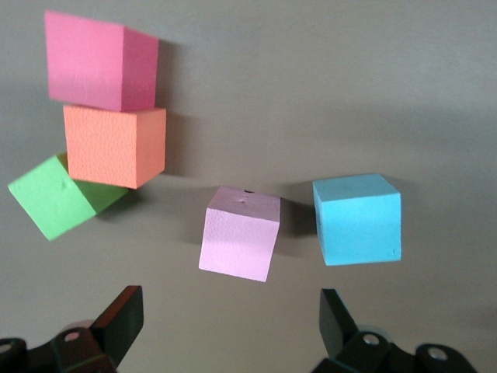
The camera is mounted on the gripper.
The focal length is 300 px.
To guide a person at the camera from the light blue block at pixel (358, 218) to the orange block at pixel (115, 146), do I say go right or left?
left
Rotate this image 180 degrees: would the red block at pixel (99, 60) then appear lower than the orange block at pixel (115, 146)?
yes
Once the picture is given a quarter turn to the left, is the red block at pixel (99, 60) positioned higher or lower than the light blue block at pixel (358, 218)?
lower
Going from the bottom of the image toward the top, which do you get to later: the pink block at pixel (239, 233) or the red block at pixel (99, 60)?
the red block
Which way, left or right, would the pink block at pixel (239, 233) travel in the picture if someone kicked it straight away from the green cube at pixel (54, 195)?
right
To make more packing room between the gripper and the orange block at pixel (115, 146), which direction should the orange block at pixel (115, 146) be pushed, as seen from the camera, left or right?
left
